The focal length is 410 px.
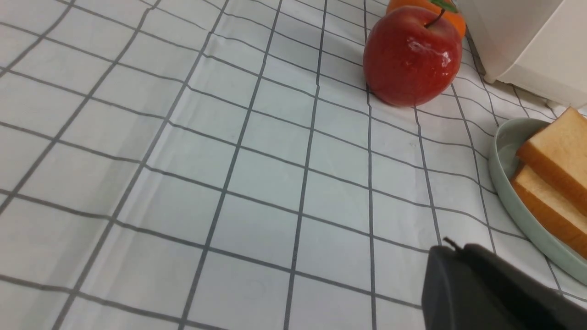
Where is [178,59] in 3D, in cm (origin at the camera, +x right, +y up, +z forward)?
(-8.0, 7.5, 28.0)

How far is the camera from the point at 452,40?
0.30 metres

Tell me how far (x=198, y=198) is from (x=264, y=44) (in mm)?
160

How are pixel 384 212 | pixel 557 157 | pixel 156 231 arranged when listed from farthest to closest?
pixel 557 157
pixel 384 212
pixel 156 231

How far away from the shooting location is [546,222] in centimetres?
30.4

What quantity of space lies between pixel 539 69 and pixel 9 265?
45.1 cm

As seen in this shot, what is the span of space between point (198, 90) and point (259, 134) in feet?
0.16

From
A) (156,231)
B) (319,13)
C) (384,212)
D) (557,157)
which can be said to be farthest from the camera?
(319,13)

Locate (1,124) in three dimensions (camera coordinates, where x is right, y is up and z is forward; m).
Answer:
(-0.145, 0.022, 0.205)

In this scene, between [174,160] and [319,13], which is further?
[319,13]

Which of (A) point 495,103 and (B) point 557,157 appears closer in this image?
(B) point 557,157

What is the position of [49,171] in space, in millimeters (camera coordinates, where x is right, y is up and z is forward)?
(-118, 0, 199)

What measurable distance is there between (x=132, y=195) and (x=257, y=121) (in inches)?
3.74

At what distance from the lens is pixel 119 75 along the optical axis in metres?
0.25

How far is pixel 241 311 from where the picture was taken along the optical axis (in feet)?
0.62

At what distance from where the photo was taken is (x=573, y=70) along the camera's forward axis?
0.41 metres

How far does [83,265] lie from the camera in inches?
6.95

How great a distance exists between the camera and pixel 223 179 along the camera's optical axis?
23.0 centimetres

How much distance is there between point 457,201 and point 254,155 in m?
0.14

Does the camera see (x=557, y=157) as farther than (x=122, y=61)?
Yes

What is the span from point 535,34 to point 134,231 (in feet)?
1.27

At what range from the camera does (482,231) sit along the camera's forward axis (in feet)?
0.91

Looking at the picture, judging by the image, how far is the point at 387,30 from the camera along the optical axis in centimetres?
29.7
